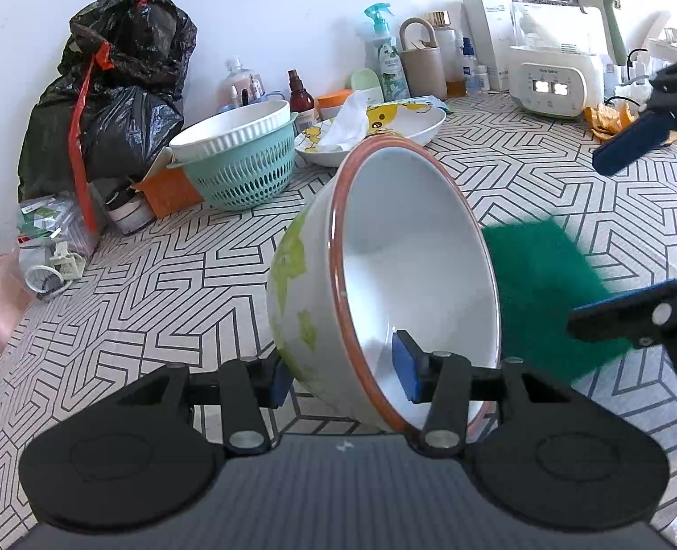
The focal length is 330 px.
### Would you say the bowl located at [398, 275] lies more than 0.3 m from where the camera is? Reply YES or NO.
NO

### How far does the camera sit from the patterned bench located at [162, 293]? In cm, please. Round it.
Around 28 cm.

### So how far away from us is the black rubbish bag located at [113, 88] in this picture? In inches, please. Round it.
Approximately 14 in.

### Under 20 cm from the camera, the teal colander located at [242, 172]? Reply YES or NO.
NO

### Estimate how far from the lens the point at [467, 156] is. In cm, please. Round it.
Close to 33 cm.

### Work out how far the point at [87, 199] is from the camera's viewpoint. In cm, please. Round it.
Around 36 cm.

